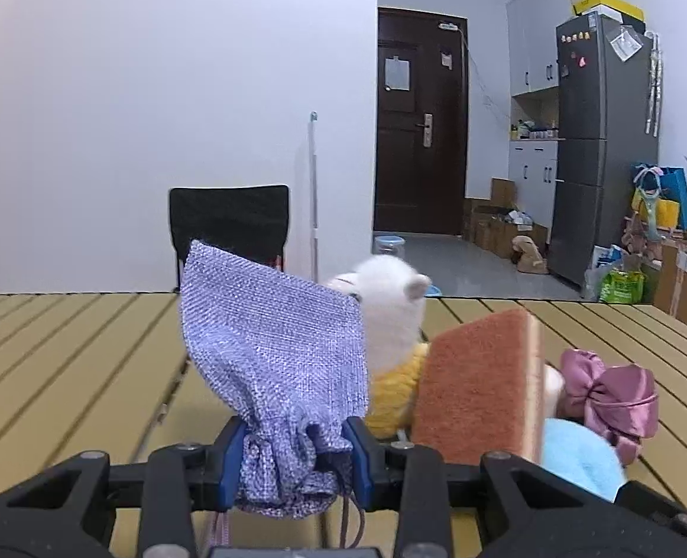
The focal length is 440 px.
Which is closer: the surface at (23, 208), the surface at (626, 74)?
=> surface at (23, 208)
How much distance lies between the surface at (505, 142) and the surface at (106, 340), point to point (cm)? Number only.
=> 424
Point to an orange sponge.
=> (475, 387)
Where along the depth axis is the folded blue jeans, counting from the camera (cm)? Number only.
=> Not in the image.
